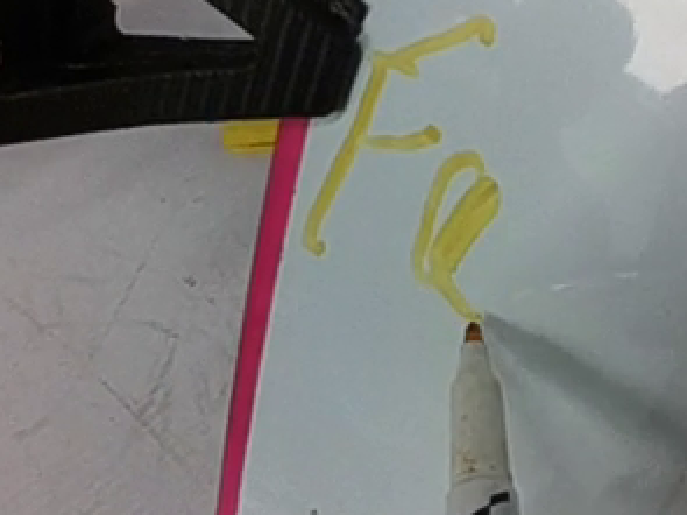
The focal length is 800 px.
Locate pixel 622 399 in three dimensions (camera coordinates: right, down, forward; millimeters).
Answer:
(46, 24, 126)

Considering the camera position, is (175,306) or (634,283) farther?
(175,306)

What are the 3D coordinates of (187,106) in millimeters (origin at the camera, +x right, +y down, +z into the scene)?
(-27, -25, 135)

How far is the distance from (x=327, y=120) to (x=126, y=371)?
0.218m

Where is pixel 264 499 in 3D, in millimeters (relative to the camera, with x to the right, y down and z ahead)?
(-20, 56, 183)

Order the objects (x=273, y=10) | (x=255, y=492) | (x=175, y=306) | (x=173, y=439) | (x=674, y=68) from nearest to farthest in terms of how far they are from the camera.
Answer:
1. (x=674, y=68)
2. (x=273, y=10)
3. (x=255, y=492)
4. (x=173, y=439)
5. (x=175, y=306)

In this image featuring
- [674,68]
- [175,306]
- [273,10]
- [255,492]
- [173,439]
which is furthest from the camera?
[175,306]

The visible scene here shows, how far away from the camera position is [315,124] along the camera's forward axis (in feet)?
0.442

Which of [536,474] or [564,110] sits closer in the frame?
[564,110]

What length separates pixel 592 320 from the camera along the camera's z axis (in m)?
0.123

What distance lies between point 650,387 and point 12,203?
1.072ft

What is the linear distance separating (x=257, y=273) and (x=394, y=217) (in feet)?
0.110

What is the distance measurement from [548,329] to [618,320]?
0.012 m

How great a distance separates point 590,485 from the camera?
137 mm

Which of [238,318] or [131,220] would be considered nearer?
[238,318]

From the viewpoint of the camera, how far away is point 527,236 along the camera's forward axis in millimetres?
123

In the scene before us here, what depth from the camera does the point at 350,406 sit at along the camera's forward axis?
157 mm

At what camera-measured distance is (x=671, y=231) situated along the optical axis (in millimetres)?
111

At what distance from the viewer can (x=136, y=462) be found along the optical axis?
302 millimetres

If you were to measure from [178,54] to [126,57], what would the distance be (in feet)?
0.039

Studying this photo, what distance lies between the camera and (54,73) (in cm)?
13.9

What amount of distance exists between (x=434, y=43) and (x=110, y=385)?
24.3 cm

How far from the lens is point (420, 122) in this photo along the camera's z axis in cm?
12.5
